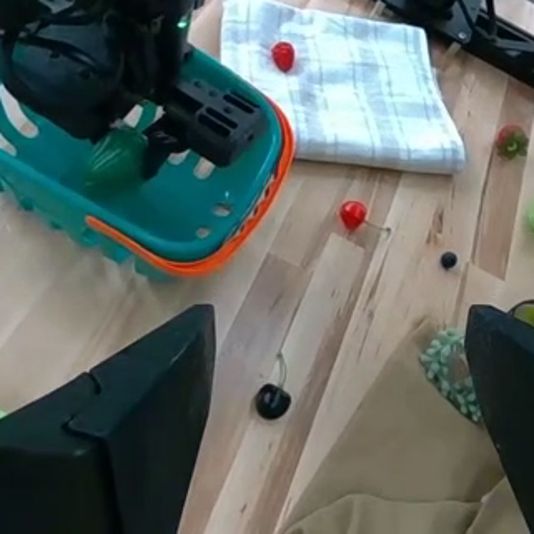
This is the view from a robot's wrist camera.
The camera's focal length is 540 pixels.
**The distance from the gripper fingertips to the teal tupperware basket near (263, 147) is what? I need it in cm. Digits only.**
31.9

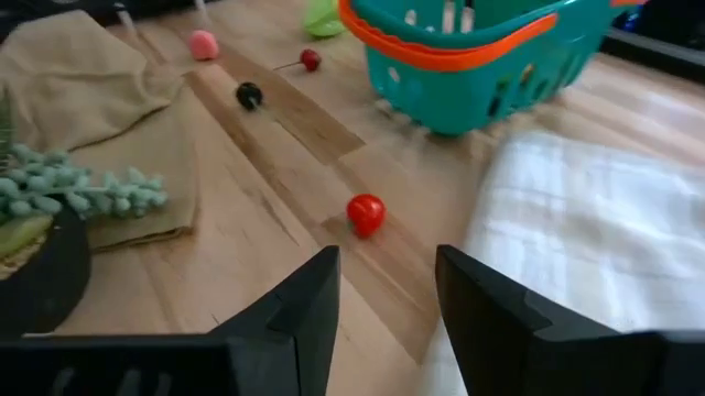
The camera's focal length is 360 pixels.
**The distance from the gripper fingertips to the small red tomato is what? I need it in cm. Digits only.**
11.2

